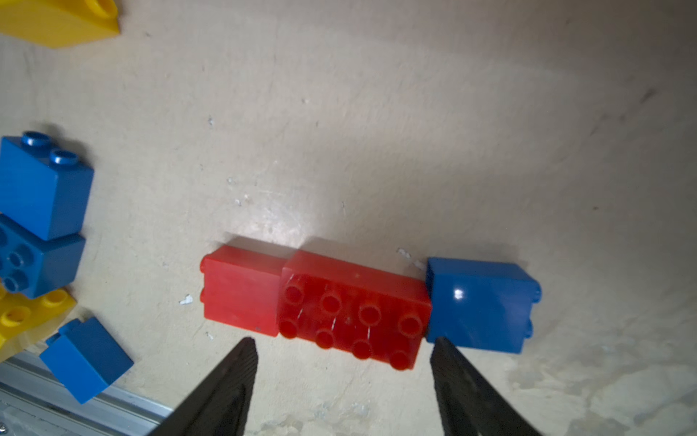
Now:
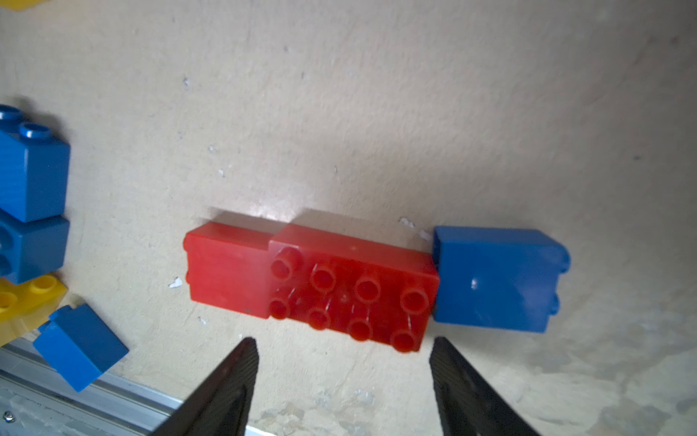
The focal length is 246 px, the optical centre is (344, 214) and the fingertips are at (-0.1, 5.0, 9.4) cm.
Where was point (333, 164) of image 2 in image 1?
[340, 200]
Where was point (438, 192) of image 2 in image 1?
[432, 228]
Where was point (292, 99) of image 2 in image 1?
[306, 142]
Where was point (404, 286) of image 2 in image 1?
[402, 312]
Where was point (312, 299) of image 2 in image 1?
[320, 321]
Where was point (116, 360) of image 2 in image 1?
[121, 372]
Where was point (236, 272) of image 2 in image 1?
[249, 294]
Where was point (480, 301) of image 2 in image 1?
[467, 325]
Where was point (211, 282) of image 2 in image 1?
[224, 301]
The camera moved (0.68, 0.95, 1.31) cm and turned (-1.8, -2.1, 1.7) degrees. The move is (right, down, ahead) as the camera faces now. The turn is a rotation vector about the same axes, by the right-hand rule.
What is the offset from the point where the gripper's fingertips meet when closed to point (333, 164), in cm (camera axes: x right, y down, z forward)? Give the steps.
In image 1: (340, 200)
Lens distortion: small
Corrected for the turn = (340, 200) rotated by (1.8, 2.1, -1.7) degrees = (348, 192)
Disparity in y = 192 - 164 = 28 px
Pixels from centre = 192 - 214 = -22 px
Depth = (focal length * move down - pixels from centre * move ahead) / disparity = (246 * 0.95 - (-22) * 1.31) / 28 = (233.7 - (-28.82)) / 28 = 262.52 / 28 = 9.4 cm
Right of the camera = (x - centre x) * depth / focal length = (333 - 344) * 9.4 / 246 = -0.4 cm
Down from the camera = (y - centre y) * depth / focal length = (164 - 214) * 9.4 / 246 = -1.9 cm
From the fingertips = (right, down, depth) - fingertips = (-0.4, -1.9, 9.4) - (-0.1, 5.0, 9.4) = (-0.3, -6.9, 0.0) cm
Between the fingers? no
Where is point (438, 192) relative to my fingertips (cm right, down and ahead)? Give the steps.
In image 1: (432, 228)
Lens distortion: small, but non-square pixels can throw off triangulation
Estimated depth ~ 9.6 cm
Right of the camera = (x - centre x) * depth / focal length = (438 - 344) * 9.6 / 246 = 3.7 cm
Down from the camera = (y - centre y) * depth / focal length = (192 - 214) * 9.6 / 246 = -0.9 cm
From the fingertips = (right, down, depth) - fingertips = (3.7, -0.9, 9.6) - (-0.1, 5.0, 9.4) = (3.8, -5.9, 0.2) cm
Between the fingers? no
